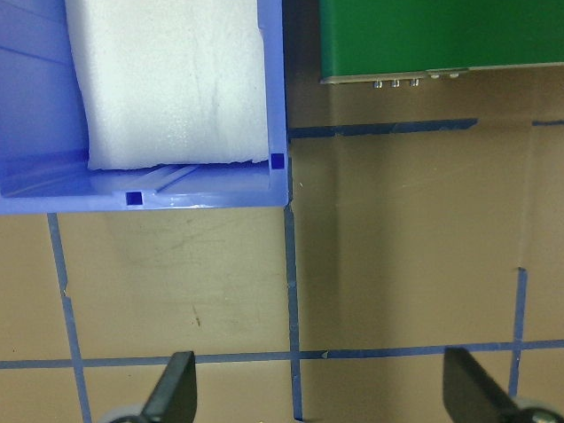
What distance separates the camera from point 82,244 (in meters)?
0.425

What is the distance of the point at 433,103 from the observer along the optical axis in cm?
38.8

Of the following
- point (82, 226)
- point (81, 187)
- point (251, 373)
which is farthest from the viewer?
point (251, 373)

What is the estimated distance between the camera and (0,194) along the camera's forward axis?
0.271 metres

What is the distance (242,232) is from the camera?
1.377ft

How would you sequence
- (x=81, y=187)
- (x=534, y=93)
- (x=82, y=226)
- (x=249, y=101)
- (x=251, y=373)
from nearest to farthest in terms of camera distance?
(x=81, y=187), (x=249, y=101), (x=534, y=93), (x=82, y=226), (x=251, y=373)

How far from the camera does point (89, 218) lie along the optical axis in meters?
0.419

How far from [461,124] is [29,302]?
480 mm

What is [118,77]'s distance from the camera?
13.99 inches

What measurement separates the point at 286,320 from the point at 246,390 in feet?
0.319

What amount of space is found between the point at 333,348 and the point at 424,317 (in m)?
0.102

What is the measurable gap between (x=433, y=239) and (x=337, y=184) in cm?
11.4

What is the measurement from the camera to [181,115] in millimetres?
362

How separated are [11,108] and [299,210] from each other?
251 millimetres

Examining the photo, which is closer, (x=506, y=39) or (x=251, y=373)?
(x=506, y=39)

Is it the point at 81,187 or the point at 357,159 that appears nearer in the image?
the point at 81,187

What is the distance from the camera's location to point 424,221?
0.414 meters

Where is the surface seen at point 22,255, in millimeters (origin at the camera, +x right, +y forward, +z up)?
(-270, 429, -46)

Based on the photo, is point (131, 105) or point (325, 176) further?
point (325, 176)

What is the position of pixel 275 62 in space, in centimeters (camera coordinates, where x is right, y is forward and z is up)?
(-0.4, 25.0, 9.0)

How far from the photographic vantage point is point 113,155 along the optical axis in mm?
369

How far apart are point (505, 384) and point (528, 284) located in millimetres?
120

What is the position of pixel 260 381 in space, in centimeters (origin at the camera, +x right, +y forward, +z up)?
(-2.4, 45.8, -19.0)
